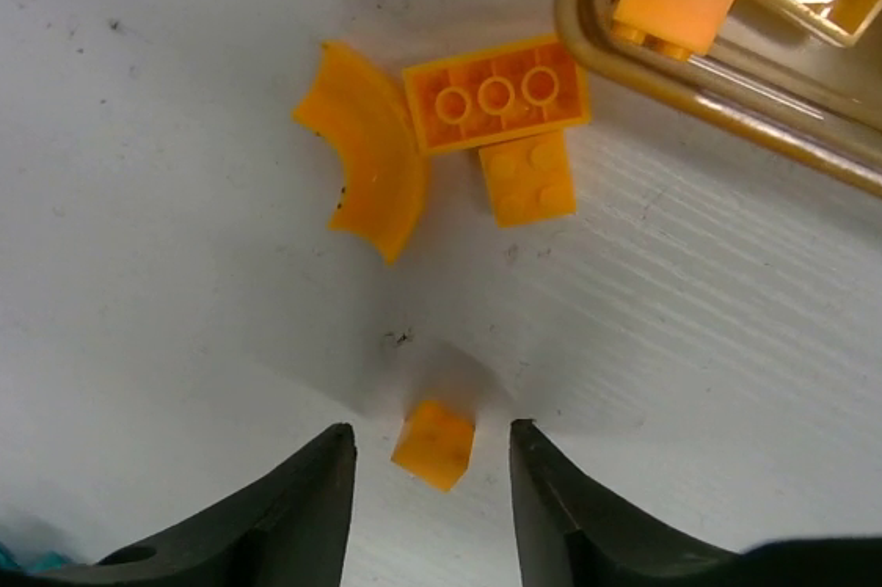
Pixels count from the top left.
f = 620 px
Query: Is it true that the part of the amber bin at pixel (733, 83) is anywhere but the right half of the image?
Result: No
Query: Tearing strips off a print of this image starting at its bottom, which of the small orange cube lego at pixel (433, 441) or the small brick at pixel (528, 178) is torn away first?
Result: The small orange cube lego
Query: After turning the picture upside down, would the small orange cube lego at pixel (433, 441) end up nearer the top edge than the small brick at pixel (528, 178)?
Result: Yes
